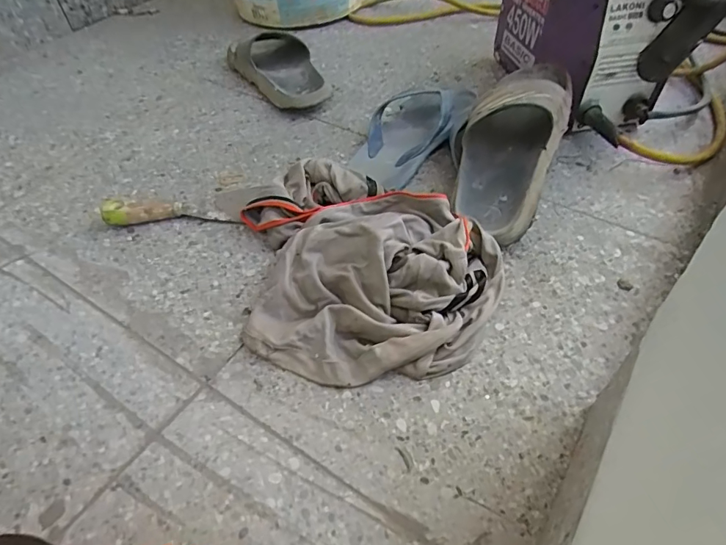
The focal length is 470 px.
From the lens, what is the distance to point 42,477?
37.3 centimetres

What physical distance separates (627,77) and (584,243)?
0.261 meters

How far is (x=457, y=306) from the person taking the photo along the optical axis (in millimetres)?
445

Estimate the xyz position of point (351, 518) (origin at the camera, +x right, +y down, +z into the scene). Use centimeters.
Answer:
(-0.9, 18.1, 34.5)

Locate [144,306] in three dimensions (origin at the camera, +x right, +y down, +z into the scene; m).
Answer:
(-0.225, 0.035, 0.483)

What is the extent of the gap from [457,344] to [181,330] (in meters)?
0.266

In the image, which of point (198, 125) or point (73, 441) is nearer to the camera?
point (73, 441)

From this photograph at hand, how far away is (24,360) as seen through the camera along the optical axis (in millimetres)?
445

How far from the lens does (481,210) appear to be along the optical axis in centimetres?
52.3

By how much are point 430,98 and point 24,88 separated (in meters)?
0.703

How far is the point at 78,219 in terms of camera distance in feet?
1.885

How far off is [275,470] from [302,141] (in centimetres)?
45.4

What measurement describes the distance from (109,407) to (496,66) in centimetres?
75.9

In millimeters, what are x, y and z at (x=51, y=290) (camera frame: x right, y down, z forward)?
(-333, 19, 503)

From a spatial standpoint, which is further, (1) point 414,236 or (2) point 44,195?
(2) point 44,195

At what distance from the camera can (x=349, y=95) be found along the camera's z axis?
754mm

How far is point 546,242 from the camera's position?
0.523 metres

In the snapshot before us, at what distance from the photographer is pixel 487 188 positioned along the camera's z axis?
1.781ft

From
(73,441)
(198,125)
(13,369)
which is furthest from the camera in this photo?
(198,125)

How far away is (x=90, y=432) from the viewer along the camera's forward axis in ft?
1.293

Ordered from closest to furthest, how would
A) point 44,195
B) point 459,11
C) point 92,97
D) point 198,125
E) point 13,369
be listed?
point 13,369 < point 44,195 < point 198,125 < point 92,97 < point 459,11

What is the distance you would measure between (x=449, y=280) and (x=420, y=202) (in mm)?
98

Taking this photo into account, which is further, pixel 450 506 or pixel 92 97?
pixel 92 97
